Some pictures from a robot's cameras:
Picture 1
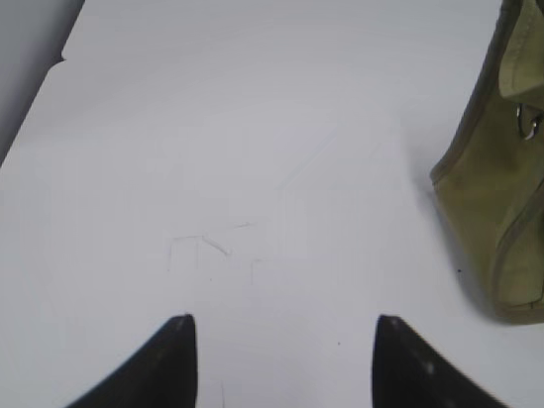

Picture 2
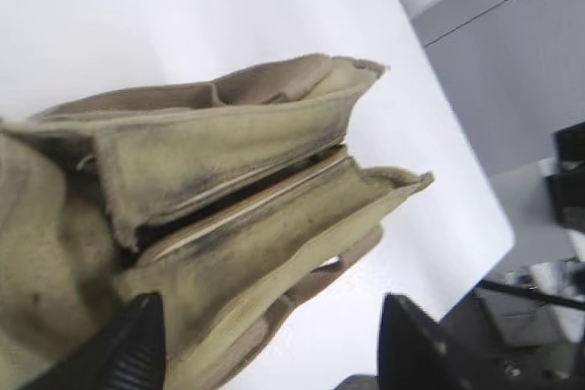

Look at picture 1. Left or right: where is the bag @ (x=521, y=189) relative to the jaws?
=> right
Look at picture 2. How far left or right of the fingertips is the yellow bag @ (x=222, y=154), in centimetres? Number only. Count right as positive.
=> -1.9
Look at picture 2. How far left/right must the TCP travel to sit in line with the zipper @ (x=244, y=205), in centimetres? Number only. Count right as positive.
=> -1.1
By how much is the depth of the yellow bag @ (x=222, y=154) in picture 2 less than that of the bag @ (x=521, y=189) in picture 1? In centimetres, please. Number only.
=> 13.0
